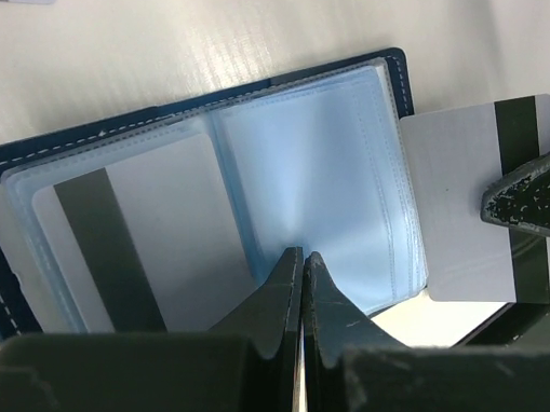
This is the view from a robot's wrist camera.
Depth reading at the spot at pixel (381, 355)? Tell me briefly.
Looks like 1.3 inches.

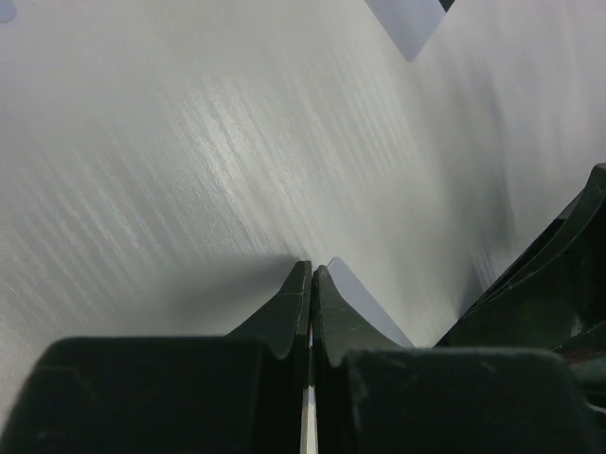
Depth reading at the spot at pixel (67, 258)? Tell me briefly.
Looks like 4.4 inches.

